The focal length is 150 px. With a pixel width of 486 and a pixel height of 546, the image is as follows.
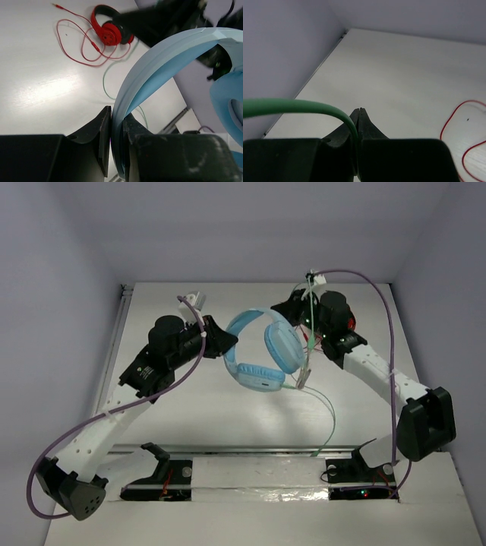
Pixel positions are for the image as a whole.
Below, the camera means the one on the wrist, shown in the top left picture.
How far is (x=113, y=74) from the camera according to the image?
0.56 metres

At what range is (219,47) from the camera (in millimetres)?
247

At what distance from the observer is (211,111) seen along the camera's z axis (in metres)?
0.73

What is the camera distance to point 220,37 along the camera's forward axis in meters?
0.10

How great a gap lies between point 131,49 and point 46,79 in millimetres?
388

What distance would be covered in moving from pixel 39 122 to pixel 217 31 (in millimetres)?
405

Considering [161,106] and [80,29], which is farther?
[161,106]

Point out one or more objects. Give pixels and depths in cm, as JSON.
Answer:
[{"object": "red-and-black headphones", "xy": [110, 32], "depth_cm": 51.8}]

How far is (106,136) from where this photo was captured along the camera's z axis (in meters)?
0.10

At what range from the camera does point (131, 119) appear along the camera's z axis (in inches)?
4.17

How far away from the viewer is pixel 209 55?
0.26 meters

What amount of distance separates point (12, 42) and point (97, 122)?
16.85 inches

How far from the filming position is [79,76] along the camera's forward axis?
0.48m

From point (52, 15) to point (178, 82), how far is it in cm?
65.4

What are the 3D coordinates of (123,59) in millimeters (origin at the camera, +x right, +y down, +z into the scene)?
(4, -137, 617)

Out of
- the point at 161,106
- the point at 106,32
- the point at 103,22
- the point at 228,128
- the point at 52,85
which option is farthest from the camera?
the point at 161,106

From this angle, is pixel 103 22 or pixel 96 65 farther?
pixel 103 22

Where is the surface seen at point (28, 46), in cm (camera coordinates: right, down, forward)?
(-26.2, -13.0, 41.1)
